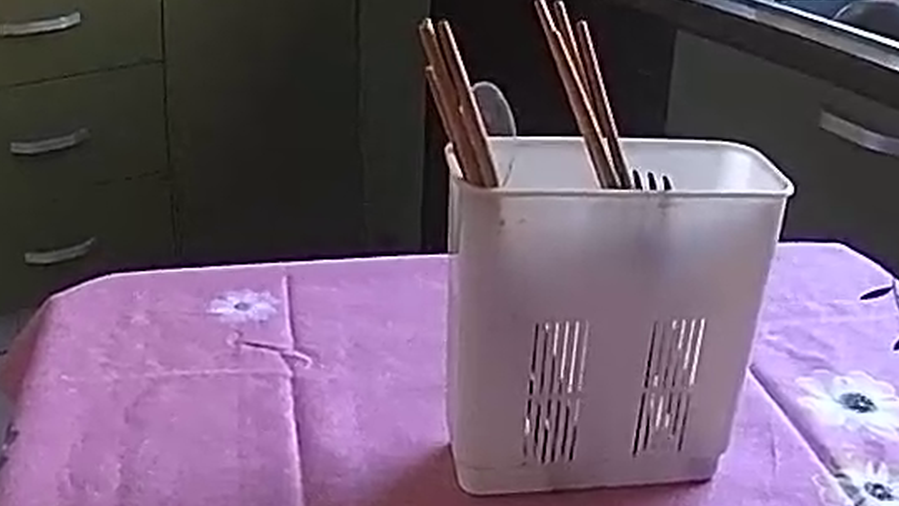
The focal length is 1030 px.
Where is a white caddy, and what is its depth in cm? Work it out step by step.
Pixel: (615, 313)
Endpoints: (449, 313), (757, 320)
Span in the image = sqrt((757 - 449)^2 + (320 - 313)^2) = 308 px
Physical span ≈ 13.9 cm
Distance from the camera = focal length * physical span / span in the image = 1030 * 13.9 / 308 = 46.5 cm
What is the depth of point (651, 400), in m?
0.472
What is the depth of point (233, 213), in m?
2.016
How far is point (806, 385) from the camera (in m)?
0.596
